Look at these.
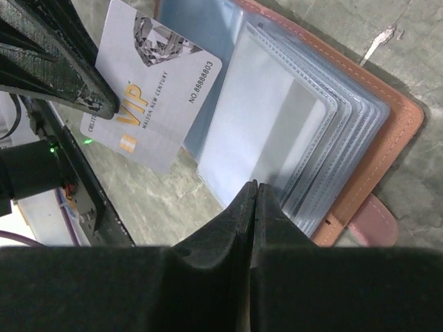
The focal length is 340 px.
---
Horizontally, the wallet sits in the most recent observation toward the right.
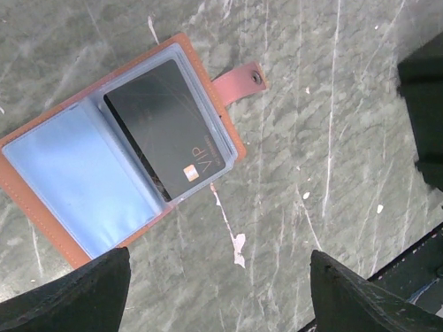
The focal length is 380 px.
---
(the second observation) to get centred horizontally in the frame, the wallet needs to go right.
